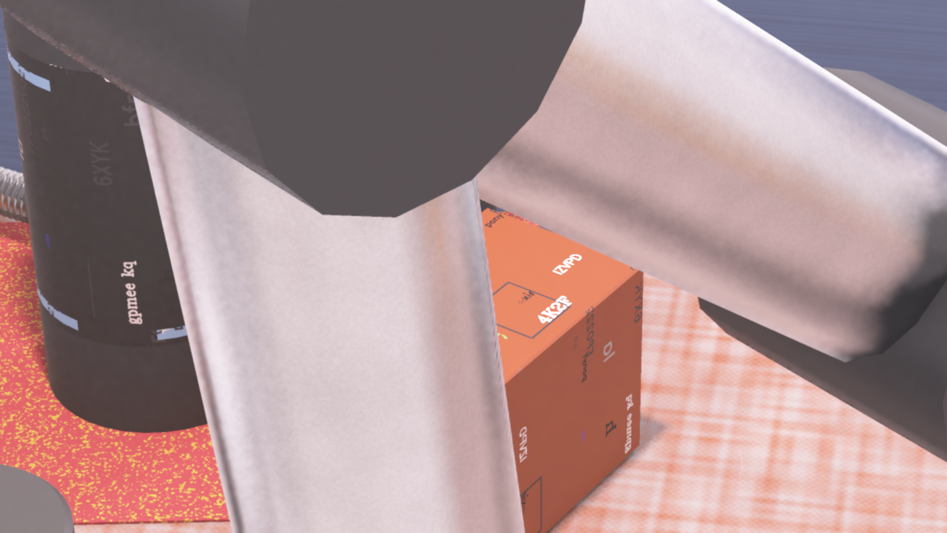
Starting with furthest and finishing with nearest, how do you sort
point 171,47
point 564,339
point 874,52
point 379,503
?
point 874,52
point 564,339
point 379,503
point 171,47

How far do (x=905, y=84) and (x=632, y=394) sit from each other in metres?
0.48

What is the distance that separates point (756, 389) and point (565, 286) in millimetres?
122

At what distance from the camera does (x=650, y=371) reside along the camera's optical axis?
105.9 centimetres

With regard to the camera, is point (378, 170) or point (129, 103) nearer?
point (378, 170)

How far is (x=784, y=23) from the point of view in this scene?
4.670 ft

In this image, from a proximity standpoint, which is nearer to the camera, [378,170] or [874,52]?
[378,170]

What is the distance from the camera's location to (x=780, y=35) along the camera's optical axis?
1.43m

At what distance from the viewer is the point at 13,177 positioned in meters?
1.13

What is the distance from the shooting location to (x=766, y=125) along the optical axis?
58.6 centimetres

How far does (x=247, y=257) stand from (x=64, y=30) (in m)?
0.05

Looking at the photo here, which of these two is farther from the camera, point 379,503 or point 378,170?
point 379,503

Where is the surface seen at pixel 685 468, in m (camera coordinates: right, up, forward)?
(0.078, -0.074, 1.008)

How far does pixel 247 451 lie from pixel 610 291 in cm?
42.8

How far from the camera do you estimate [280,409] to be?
0.53m

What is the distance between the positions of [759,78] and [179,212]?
0.466ft

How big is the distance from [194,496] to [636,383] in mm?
166

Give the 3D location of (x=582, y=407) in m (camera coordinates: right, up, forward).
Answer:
(0.039, -0.050, 0.968)

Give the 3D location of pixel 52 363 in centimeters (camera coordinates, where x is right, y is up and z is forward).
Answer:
(-16.0, -3.7, 103.9)

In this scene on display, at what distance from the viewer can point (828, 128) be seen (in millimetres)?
611

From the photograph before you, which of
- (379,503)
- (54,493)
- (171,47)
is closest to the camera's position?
(171,47)

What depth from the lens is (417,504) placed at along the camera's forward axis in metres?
0.54

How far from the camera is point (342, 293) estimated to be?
50.8 cm
